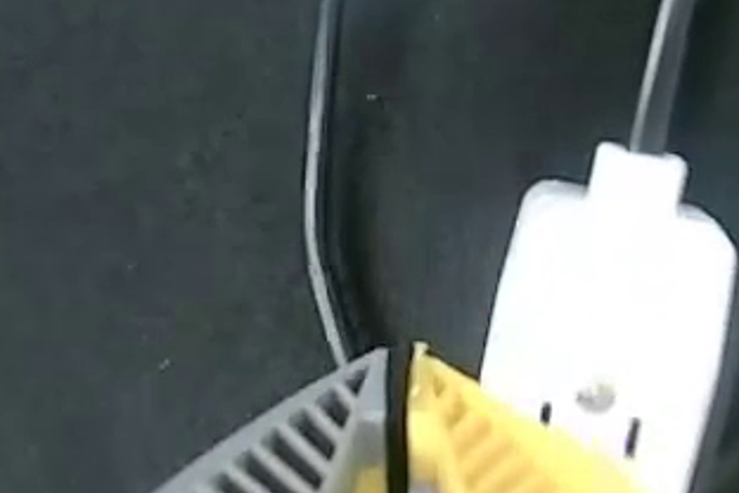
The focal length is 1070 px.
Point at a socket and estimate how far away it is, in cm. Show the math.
Location: (602, 347)
Opposite edges: (499, 292), (722, 345)
Size in pixels = √((722 − 499)² + (345 − 292)²) = 229 px
Physical size ≈ 3.0 cm
Distance = focal length × physical size ÷ size in pixels = 1070 × 3.0 ÷ 229 = 14.0 cm
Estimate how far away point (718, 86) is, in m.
0.144
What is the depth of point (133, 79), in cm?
14.6
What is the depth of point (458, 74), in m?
0.145
